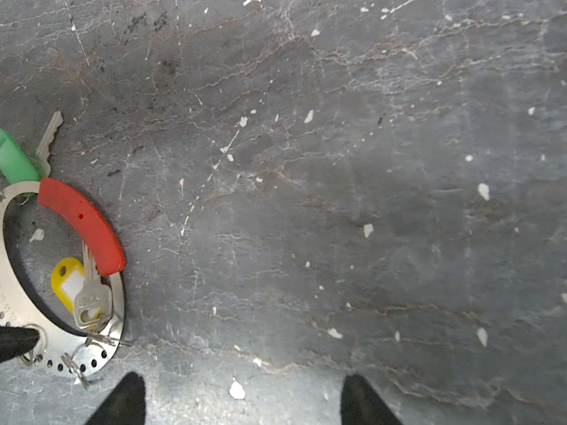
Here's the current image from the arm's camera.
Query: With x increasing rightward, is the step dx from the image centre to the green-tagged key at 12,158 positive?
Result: no
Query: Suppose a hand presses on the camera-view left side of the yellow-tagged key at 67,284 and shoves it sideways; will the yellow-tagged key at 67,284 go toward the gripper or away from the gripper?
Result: toward the gripper
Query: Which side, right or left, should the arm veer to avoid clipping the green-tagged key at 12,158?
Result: right
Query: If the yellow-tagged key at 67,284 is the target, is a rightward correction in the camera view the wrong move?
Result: yes
